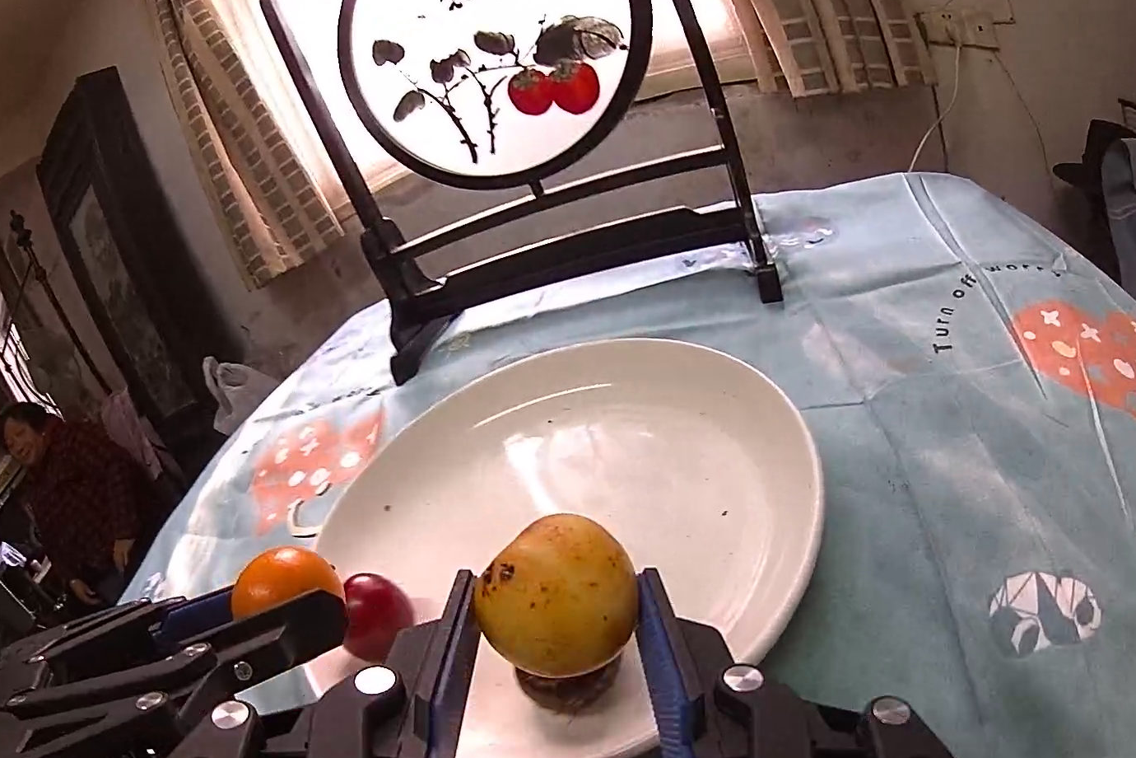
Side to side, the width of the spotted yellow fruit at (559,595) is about 0.037 meters.
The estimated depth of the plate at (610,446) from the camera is 0.278 meters.
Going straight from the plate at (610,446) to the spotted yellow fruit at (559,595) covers 0.181 meters.
